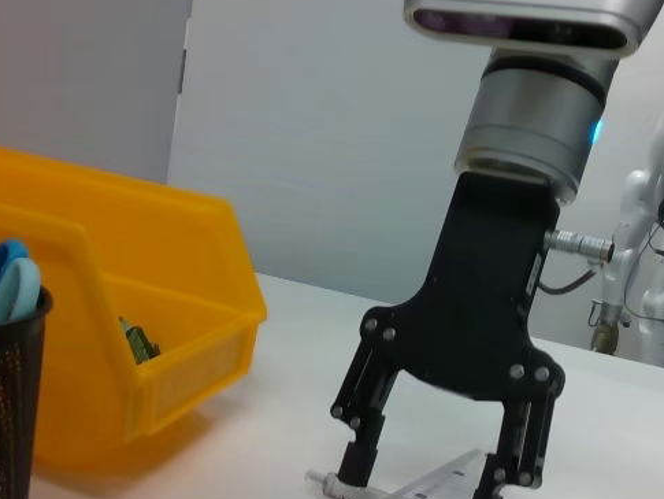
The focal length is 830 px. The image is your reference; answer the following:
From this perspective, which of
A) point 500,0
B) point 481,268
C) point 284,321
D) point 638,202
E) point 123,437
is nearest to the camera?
point 500,0

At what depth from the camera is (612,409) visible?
0.611 meters

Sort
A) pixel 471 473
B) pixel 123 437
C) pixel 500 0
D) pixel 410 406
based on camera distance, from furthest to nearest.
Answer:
pixel 410 406, pixel 471 473, pixel 123 437, pixel 500 0

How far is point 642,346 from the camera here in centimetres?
179.4

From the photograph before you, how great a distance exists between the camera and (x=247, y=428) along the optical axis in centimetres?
47.5

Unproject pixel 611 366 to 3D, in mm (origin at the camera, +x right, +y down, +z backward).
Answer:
(241, 101, -718)

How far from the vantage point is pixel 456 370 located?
329 millimetres

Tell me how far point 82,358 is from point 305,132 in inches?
20.95

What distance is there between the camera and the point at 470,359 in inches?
12.88

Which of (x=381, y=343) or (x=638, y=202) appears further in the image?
(x=638, y=202)

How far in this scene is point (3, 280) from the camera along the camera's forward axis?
296mm

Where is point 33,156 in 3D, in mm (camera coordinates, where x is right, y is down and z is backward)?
(-184, -57, -525)

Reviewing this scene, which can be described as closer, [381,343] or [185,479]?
[381,343]

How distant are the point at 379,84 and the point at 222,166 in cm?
18.4

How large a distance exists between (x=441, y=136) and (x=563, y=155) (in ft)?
1.819

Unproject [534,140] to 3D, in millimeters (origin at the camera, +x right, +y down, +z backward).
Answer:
(77, -41, -316)

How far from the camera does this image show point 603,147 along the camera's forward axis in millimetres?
2556

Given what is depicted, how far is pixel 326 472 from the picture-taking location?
43.8 centimetres

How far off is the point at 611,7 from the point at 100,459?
306 mm

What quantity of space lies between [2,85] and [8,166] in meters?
0.106

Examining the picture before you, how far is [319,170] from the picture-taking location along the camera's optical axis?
875mm

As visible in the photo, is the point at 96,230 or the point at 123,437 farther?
the point at 96,230

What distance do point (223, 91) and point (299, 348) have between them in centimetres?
34.6
